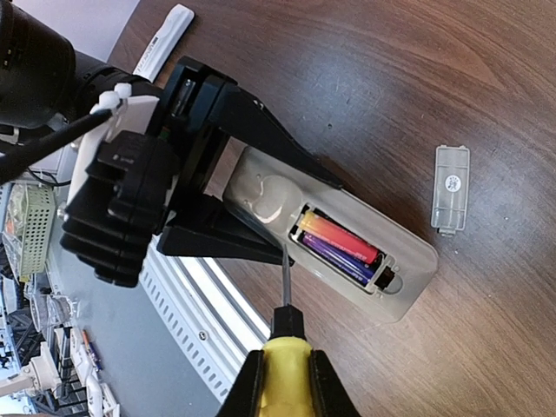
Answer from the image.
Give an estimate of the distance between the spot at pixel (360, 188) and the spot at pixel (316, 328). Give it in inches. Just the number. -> 4.7
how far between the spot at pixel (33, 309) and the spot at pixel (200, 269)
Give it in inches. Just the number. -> 20.4
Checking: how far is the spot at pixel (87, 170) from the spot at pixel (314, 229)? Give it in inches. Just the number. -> 4.4
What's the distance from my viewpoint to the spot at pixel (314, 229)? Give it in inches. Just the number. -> 6.0
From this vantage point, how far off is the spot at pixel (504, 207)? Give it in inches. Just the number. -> 6.2
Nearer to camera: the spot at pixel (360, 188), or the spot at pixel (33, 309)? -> spot at pixel (360, 188)
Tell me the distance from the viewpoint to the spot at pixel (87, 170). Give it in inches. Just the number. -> 2.6
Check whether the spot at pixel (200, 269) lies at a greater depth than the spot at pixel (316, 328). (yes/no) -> Yes
